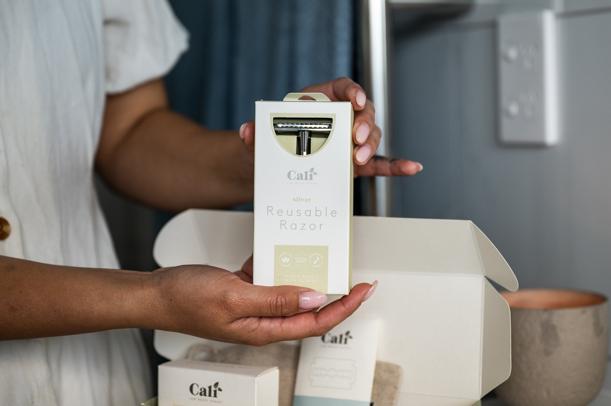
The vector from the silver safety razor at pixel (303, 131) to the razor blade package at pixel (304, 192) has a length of 4.0 centimetres.
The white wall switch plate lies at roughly 77.9 centimetres from the camera.
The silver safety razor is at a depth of 53.1 centimetres.
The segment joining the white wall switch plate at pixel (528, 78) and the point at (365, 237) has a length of 28.9 centimetres.
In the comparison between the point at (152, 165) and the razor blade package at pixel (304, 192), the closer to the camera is the razor blade package at pixel (304, 192).
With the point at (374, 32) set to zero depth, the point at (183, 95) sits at 33.5 centimetres.
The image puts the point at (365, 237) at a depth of 59.5 centimetres.
